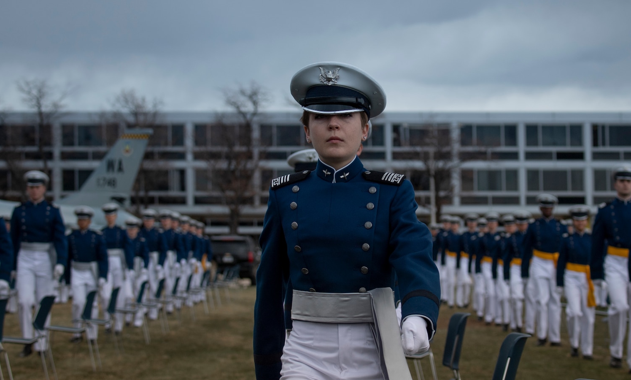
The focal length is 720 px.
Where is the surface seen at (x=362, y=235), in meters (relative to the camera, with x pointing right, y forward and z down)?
(0.20, 3.04, 0.19)

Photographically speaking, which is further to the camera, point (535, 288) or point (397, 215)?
point (535, 288)

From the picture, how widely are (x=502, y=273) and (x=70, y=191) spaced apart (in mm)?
45580

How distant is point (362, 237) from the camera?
304cm

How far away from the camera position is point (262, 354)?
3320 millimetres

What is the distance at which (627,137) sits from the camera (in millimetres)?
53194

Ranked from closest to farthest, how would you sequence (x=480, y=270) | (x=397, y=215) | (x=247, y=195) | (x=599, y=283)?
(x=397, y=215) → (x=599, y=283) → (x=480, y=270) → (x=247, y=195)

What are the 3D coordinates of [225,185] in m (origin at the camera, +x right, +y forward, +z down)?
(-5.56, 45.07, -0.26)

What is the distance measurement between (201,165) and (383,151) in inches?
540

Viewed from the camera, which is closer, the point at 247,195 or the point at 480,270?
the point at 480,270

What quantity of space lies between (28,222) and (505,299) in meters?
9.92

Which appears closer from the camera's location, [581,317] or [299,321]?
[299,321]

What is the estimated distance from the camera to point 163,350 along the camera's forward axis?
12.4m

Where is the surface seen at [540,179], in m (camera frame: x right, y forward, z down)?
(16.88, 53.73, -0.81)

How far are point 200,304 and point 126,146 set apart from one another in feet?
42.8

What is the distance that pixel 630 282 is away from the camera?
30.0 feet

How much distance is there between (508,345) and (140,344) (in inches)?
385

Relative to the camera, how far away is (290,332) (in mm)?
3260

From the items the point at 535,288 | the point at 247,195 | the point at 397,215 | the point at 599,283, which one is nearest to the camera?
the point at 397,215

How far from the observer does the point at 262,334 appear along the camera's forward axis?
3.33 m

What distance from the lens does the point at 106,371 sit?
33.3ft

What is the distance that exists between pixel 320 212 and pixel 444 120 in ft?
168

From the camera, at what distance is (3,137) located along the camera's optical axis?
4797 cm
